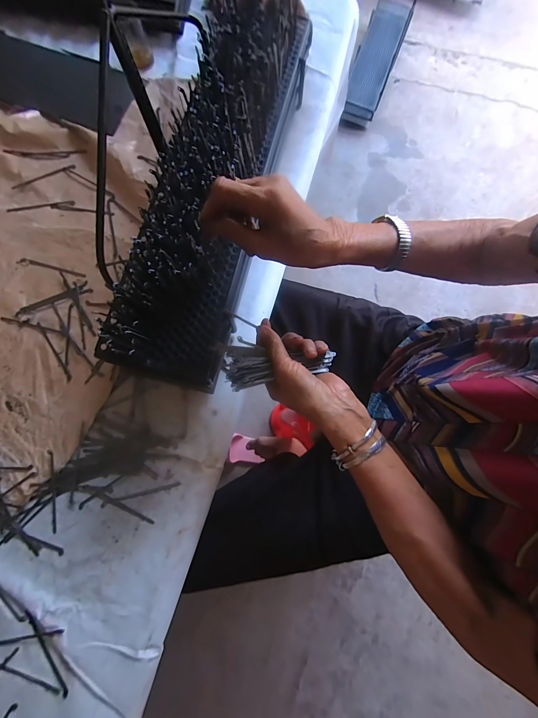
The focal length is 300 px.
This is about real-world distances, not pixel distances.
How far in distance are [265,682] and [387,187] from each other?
1.75 meters

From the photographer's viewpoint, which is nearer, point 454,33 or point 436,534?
point 436,534

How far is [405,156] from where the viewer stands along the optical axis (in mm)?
1250

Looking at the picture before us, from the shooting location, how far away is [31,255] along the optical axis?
1.625ft

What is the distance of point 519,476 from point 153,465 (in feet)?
1.34

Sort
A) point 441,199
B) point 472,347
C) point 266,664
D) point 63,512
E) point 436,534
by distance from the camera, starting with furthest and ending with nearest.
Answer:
1. point 441,199
2. point 266,664
3. point 63,512
4. point 472,347
5. point 436,534

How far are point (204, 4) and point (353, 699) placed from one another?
1.75m

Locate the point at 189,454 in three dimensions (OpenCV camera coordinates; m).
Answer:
(-0.113, 0.135, 0.426)

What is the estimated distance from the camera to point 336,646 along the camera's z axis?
0.88m

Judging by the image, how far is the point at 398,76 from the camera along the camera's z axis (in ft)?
4.57

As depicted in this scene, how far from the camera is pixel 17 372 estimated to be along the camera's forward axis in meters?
0.46

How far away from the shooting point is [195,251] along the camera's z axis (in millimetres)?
349

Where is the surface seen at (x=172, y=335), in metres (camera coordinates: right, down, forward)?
(-0.119, -0.030, 0.372)

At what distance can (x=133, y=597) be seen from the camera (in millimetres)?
383

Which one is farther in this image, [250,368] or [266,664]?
[266,664]

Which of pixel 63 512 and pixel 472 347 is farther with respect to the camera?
pixel 63 512

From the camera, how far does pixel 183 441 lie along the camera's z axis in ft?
1.41

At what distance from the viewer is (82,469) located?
0.42 metres

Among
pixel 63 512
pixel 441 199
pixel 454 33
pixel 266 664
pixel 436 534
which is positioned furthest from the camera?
pixel 454 33

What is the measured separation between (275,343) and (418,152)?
1405mm

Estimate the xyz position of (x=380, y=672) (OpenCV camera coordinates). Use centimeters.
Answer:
(32.6, 91.1, 86.5)

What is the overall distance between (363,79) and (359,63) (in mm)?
51

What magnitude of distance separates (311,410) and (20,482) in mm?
420
